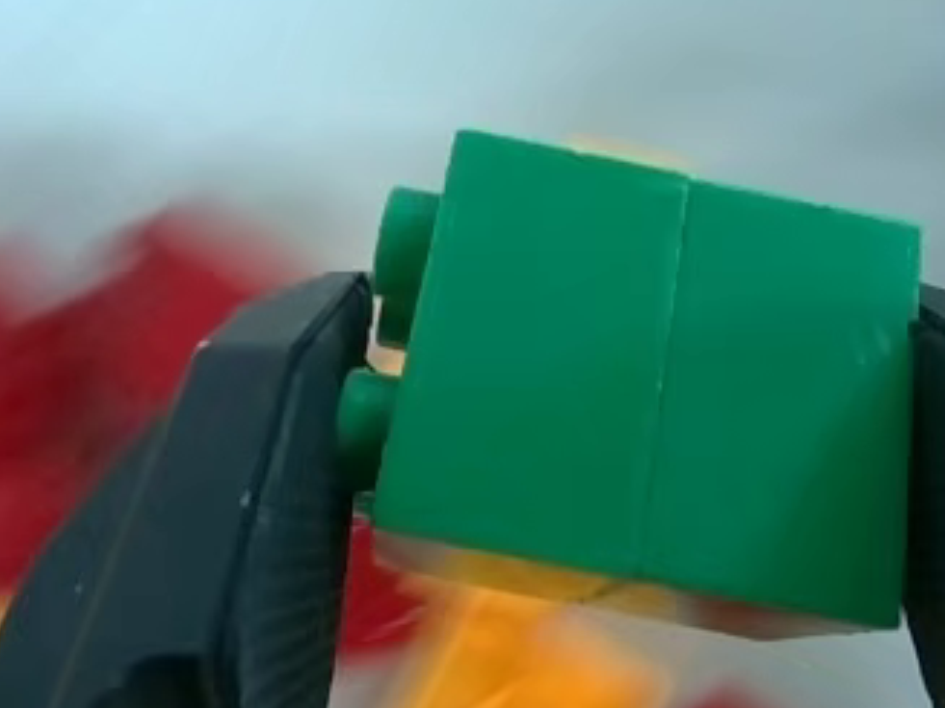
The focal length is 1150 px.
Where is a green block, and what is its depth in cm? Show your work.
Position in the image: (657, 382)
Opposite edges: (390, 323), (906, 428)
Apparent span = √((906 − 390)² + (428 − 323)²) = 527 px
Actual span ≈ 4.2 cm
Distance = focal length × actual span ÷ apparent span = 1150 × 4.2 ÷ 527 = 9.2 cm
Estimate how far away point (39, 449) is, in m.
0.159
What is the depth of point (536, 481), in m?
0.084
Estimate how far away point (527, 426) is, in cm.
8.5
